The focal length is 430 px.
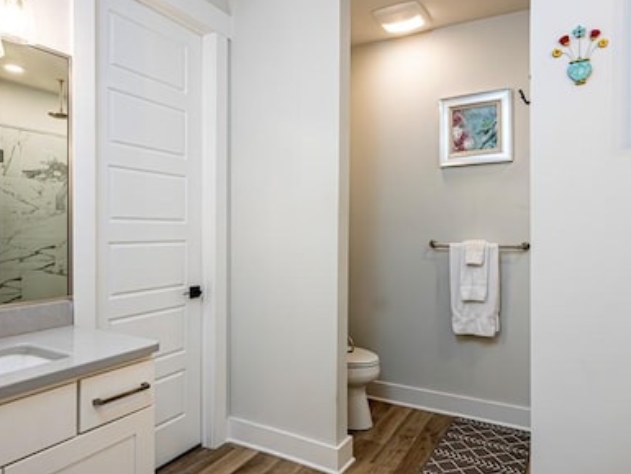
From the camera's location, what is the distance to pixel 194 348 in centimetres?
239

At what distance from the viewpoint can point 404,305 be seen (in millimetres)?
2940

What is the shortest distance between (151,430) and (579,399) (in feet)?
4.35

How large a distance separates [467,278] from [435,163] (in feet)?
2.59

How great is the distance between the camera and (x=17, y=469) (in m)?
1.11

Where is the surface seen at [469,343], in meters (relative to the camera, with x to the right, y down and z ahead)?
(1.00, 0.69, 2.69)

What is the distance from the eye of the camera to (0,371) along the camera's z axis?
4.63ft

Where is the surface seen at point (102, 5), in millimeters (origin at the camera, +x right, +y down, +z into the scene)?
(-923, -1013, 1932)

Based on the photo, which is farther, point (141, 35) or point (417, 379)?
point (417, 379)

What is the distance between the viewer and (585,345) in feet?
3.73

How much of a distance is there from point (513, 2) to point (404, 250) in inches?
64.9

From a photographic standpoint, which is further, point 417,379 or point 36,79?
point 417,379

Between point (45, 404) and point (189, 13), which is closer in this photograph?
point (45, 404)

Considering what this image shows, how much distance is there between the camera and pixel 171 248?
2.26m

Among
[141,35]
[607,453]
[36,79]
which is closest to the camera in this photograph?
[607,453]

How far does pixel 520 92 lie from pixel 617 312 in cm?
182

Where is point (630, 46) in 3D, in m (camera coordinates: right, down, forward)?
(0.84, -0.50, 1.08)

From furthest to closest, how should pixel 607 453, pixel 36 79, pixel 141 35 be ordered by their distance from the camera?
1. pixel 141 35
2. pixel 36 79
3. pixel 607 453

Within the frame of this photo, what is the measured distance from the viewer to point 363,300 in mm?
3115

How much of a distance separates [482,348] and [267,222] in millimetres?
1568

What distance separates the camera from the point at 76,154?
179 centimetres

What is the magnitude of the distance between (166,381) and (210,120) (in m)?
1.40

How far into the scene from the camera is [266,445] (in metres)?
2.35
